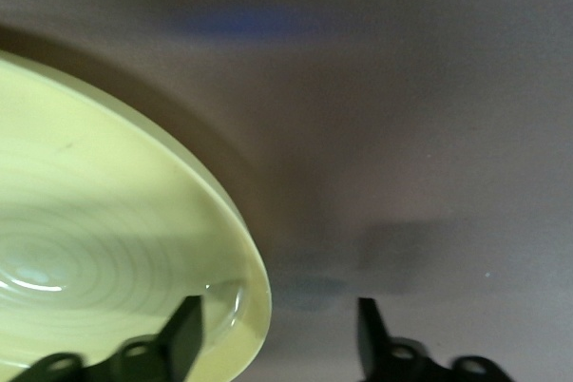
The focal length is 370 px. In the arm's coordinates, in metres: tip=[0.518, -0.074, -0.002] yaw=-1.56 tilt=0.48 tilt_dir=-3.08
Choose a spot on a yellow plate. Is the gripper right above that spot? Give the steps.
Yellow plate: pixel (119, 226)
Where the gripper would land: (282, 308)
Gap right in the image ≈ -0.057 m
Gap up in the image ≈ 0.053 m
Image right, in the arm's axes = (cos(yaw), sin(yaw)) = (cos(-1.56), sin(-1.56)) = (0.011, -1.000)
Image up, in the arm's axes = (-sin(yaw), cos(yaw)) = (1.000, 0.011)
Move = gap right × image right + gap up × image up = -0.057 × (0.011, -1.000) + 0.053 × (1.000, 0.011) = (0.052, 0.058) m
Target = tip + move = (0.518, -0.074) + (0.052, 0.058) = (0.570, -0.016) m
Distance to move = √(0.052² + 0.058²) = 0.078 m
Lined up (within 0.02 m)? 0.078 ≥ 0.02, so no
